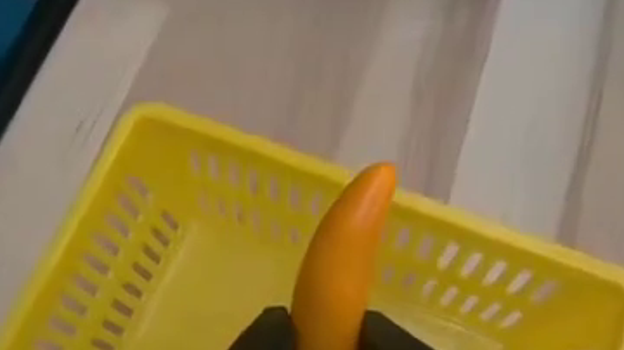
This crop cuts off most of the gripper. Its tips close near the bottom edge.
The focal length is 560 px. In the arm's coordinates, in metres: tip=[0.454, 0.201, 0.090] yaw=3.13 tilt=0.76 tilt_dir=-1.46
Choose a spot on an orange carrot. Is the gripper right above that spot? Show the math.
Orange carrot: pixel (337, 288)
Where the gripper would land: (326, 333)
Error right in the image ~ 0.002 m
Error up in the image ~ 0.003 m
Image right, in the arm's axes = (cos(yaw), sin(yaw)) = (cos(3.13), sin(3.13)) = (-1.000, 0.012)
Image up, in the arm's axes = (-sin(yaw), cos(yaw)) = (-0.012, -1.000)
Move = error right * image right + error up * image up = 0.002 * (-1.000, 0.012) + 0.003 * (-0.012, -1.000) = (-0.002, -0.003) m
Goal = tip + move = (0.454, 0.201) + (-0.002, -0.003) = (0.452, 0.198) m
Length of the move = sqrt((-0.002)**2 + (-0.003)**2) = 0.004 m
Lined up (within 0.02 m)? 0.004 < 0.02, so yes
